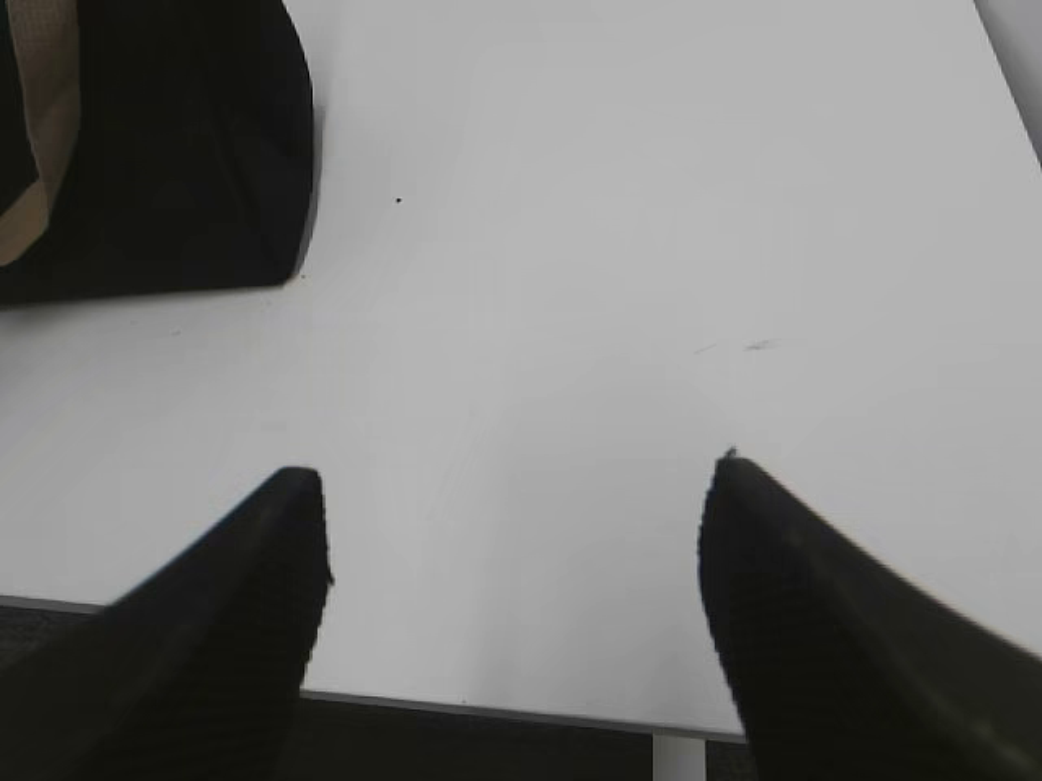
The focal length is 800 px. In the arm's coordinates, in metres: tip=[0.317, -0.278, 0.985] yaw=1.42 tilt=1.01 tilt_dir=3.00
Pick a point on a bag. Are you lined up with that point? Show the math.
Bag: at (181, 147)
Going straight down, the gripper lands at: (517, 748)
Gap right in the image: about -0.149 m
Gap up in the image: about 0.239 m
Image right, in the arm's axes = (cos(yaw), sin(yaw)) = (cos(1.42), sin(1.42)) = (0.150, 0.989)
Image up, in the arm's axes = (-sin(yaw), cos(yaw)) = (-0.989, 0.150)
Move = gap right * image right + gap up * image up = -0.149 * (0.150, 0.989) + 0.239 * (-0.989, 0.150) = (-0.259, -0.112) m
New position = tip + move = (0.317, -0.278) + (-0.259, -0.112) = (0.058, -0.390) m
Distance to move = sqrt((-0.259)^2 + (-0.112)^2) = 0.282 m
Lined up (within 0.02 m)? 0.282 >= 0.02, so no
